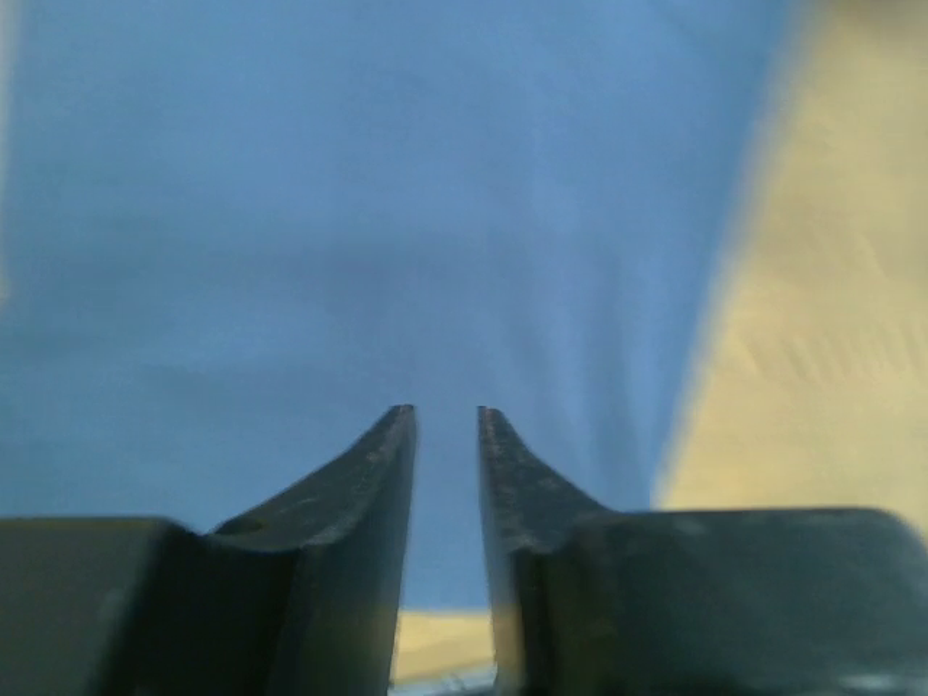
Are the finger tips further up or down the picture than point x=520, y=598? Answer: up
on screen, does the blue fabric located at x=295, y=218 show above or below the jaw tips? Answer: above
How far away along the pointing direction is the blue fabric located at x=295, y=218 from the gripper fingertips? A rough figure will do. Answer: 12 cm
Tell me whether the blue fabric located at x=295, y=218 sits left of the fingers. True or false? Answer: true
